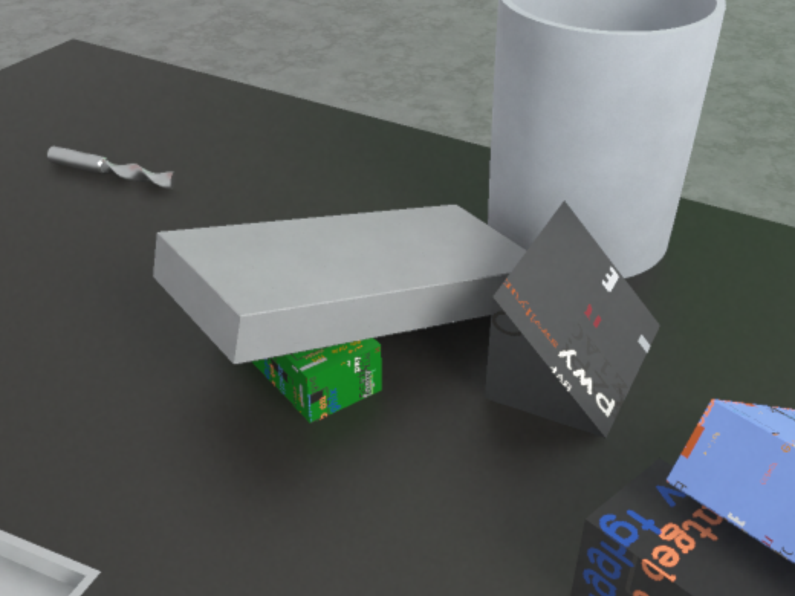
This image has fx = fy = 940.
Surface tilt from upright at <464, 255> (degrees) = 76
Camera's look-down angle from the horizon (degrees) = 36
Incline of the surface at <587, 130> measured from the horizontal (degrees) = 89
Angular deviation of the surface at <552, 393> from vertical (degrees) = 0
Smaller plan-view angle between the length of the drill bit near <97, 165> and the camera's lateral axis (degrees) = 23
